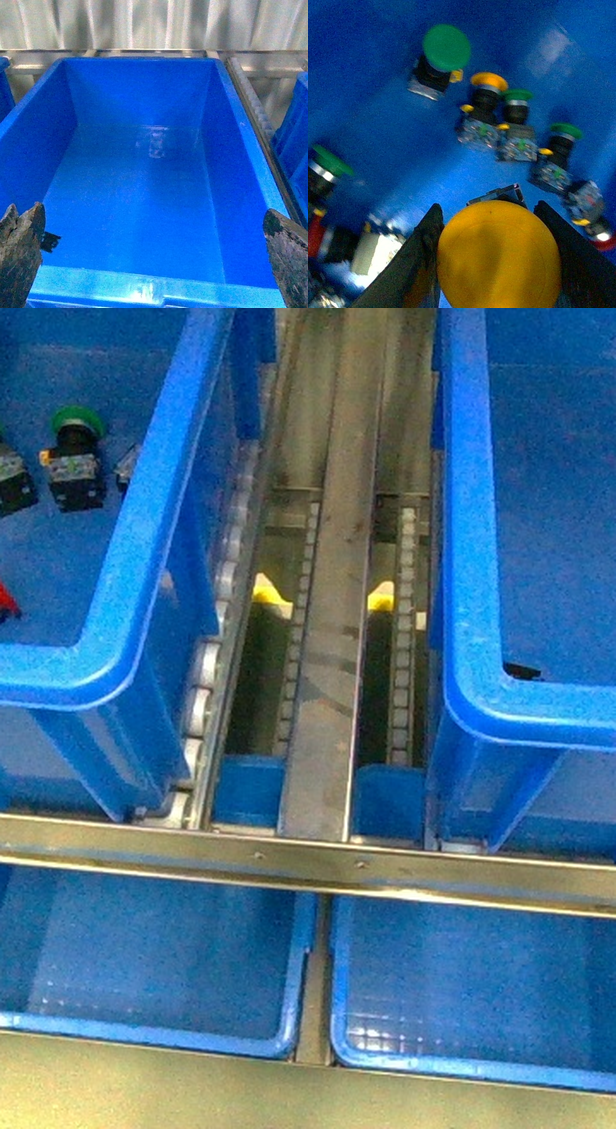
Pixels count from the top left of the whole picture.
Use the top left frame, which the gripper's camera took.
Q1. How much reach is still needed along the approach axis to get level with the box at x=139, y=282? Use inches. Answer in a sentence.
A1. Along the gripper's pointing direction, the box at x=139, y=282 lies ahead of the fingertips by 1.7 in.

